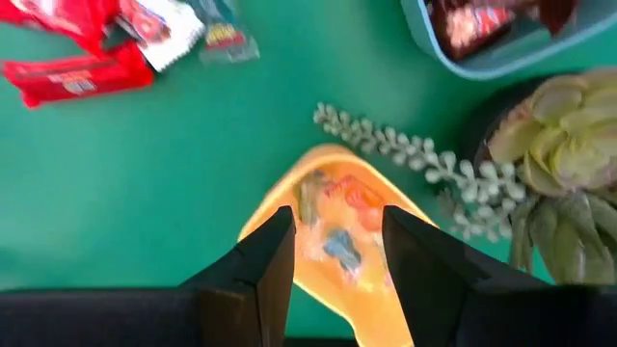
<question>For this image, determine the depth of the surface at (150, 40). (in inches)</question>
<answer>Around 7.3in</answer>
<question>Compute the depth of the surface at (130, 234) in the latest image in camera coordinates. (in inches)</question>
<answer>Around 10.2in</answer>
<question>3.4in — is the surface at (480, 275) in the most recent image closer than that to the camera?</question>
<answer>Yes</answer>
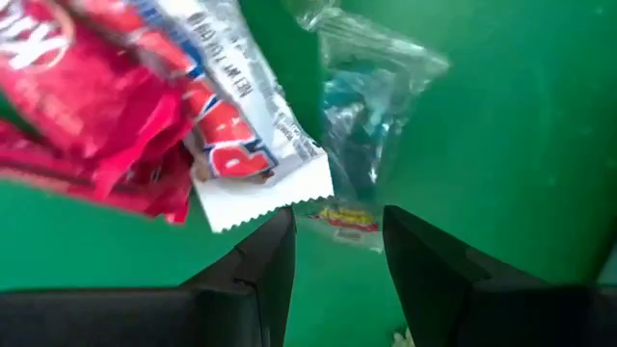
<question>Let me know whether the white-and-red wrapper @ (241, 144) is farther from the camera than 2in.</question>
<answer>Yes</answer>
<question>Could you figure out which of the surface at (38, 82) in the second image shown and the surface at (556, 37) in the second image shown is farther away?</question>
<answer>The surface at (556, 37) in the second image shown</answer>
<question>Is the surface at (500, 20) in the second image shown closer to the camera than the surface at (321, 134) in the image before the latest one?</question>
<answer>Yes</answer>
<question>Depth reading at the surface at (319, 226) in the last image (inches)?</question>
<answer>Around 4.8in</answer>
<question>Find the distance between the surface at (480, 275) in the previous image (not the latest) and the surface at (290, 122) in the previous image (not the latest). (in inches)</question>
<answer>Around 7.1in</answer>
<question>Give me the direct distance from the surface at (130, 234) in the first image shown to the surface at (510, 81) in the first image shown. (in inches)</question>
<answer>Around 12.4in</answer>
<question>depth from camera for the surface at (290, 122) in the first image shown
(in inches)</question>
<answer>Around 8.9in</answer>
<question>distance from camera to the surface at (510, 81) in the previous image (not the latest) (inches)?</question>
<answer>Around 8.5in</answer>
